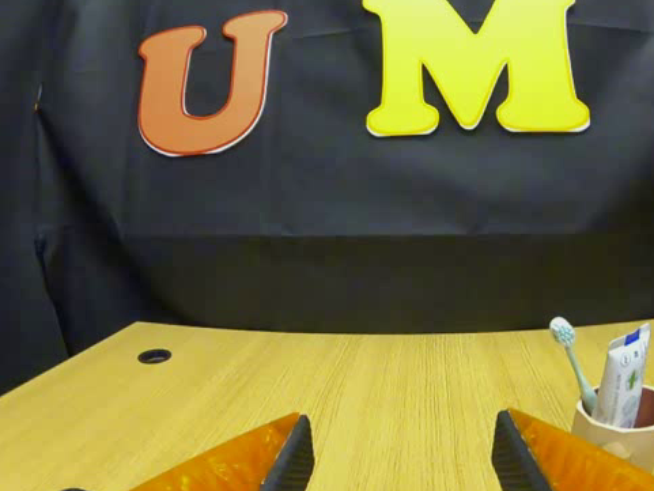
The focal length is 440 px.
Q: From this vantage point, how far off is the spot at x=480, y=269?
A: The camera is 0.488 meters from the spot at x=480, y=269.
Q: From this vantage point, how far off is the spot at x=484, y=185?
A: The camera is 0.449 meters from the spot at x=484, y=185.
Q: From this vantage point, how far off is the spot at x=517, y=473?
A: The camera is 0.094 meters from the spot at x=517, y=473.
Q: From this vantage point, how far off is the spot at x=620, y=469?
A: The camera is 0.077 meters from the spot at x=620, y=469.
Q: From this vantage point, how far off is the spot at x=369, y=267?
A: The camera is 0.513 meters from the spot at x=369, y=267.
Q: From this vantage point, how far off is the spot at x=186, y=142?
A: The camera is 0.484 meters from the spot at x=186, y=142.
